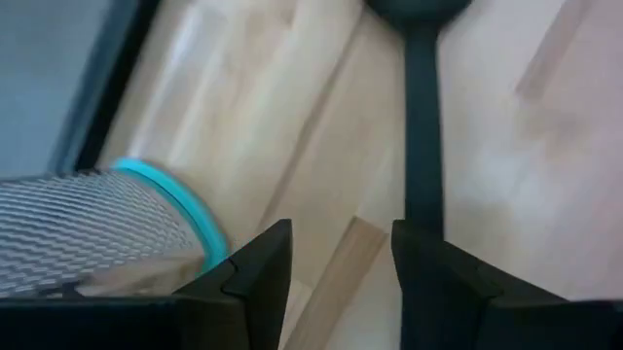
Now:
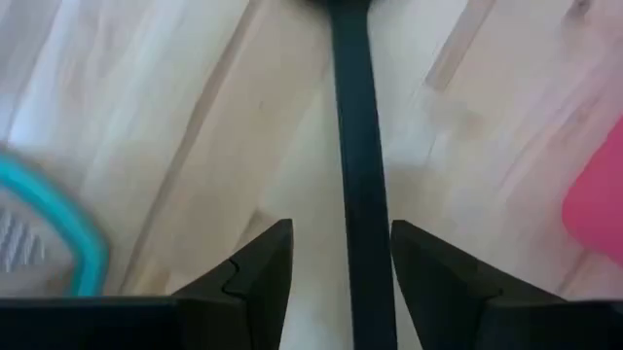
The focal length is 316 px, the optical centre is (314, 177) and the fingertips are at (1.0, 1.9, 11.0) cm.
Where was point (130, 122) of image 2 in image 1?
[251, 146]
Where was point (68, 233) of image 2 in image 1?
[201, 233]
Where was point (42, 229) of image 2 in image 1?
[186, 227]
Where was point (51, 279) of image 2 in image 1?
[185, 266]
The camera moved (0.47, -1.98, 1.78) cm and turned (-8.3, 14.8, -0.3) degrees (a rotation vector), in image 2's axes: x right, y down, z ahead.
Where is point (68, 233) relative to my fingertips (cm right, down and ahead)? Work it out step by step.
In image 1: (201, 233)
Lens distortion: small
Without the rotation = (201, 233) rotated by (8.3, -14.8, 0.3) degrees = (100, 190)
Shift in y = 190 − 233 = -43 px
Pixels from centre = 190 − 177 = 13 px
Depth = (focal length × move down − pixels from centre × move ahead) ÷ shift = (316 × (-1.98) − 13 × 1.78) ÷ (-43) = (-625.68 − 23.14) ÷ (-43) = -648.82 ÷ (-43) = 15.1 cm
Right of the camera = (x − centre x) × depth ÷ focal length = (68 − 314) × 15.1 ÷ 316 = -11.8 cm
Down from the camera = (y − centre y) × depth ÷ focal length = (233 − 177) × 15.1 ÷ 316 = 2.7 cm
Offset = (right, down, depth) − fingertips = (-11.8, 2.7, 15.1) − (1.0, 1.9, 11.0) = (-12.8, 0.8, 4.1) cm
Is that point where the fingertips would close? no
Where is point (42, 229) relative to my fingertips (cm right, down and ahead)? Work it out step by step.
In image 1: (186, 227)
Lens distortion: small
Without the rotation = (186, 227) rotated by (8.3, -14.8, 0.3) degrees = (80, 184)
Shift in y = 184 − 229 = -45 px
Pixels from centre = 184 − 177 = 7 px
Depth = (focal length × move down − pixels from centre × move ahead) ÷ shift = (316 × (-1.98) − 7 × 1.78) ÷ (-45) = (-625.68 − 12.46) ÷ (-45) = -638.14 ÷ (-45) = 14.2 cm
Right of the camera ≈ -12.4 cm
Down from the camera ≈ 2.4 cm
Offset = (right, down, depth) − fingertips = (-12.4, 2.4, 14.2) − (1.0, 1.9, 11.0) = (-13.4, 0.5, 3.2) cm
Is that point where the fingertips would close? no
